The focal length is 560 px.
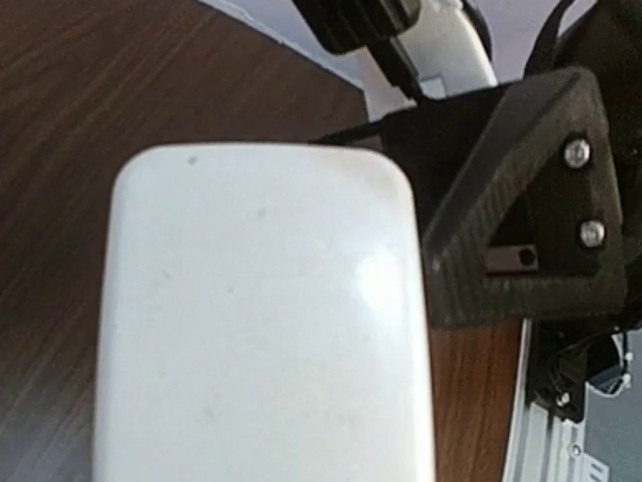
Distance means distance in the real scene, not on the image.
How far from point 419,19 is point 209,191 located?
11.6 cm

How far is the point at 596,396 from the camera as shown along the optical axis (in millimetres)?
481

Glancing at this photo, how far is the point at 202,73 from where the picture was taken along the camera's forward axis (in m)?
0.480

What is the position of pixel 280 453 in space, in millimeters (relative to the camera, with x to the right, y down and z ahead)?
(-5, 30, 75)

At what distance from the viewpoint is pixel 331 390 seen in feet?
0.261

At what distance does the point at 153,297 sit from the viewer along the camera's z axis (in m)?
0.081

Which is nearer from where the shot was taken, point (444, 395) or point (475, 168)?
point (475, 168)

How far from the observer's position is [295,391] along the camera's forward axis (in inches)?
3.09

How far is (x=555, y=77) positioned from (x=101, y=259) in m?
0.293

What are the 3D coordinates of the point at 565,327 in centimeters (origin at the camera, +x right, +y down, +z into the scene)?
(22.7, 7.5, 48.0)

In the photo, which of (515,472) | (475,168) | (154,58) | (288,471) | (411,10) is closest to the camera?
(288,471)

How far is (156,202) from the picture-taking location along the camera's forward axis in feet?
0.286

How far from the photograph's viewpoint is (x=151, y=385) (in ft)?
0.248

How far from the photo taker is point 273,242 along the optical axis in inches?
3.45

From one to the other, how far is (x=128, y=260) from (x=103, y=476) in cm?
3.3

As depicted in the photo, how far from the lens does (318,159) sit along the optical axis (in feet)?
0.312

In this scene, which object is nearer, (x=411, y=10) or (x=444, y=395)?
(x=411, y=10)

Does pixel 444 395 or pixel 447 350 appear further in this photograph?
pixel 447 350

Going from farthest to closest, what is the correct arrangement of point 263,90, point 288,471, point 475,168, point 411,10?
point 263,90 > point 411,10 > point 475,168 > point 288,471

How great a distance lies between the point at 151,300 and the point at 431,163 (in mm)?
106

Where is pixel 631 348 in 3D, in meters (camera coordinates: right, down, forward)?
(0.347, 0.110, 0.550)

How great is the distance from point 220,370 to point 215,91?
1.408 feet
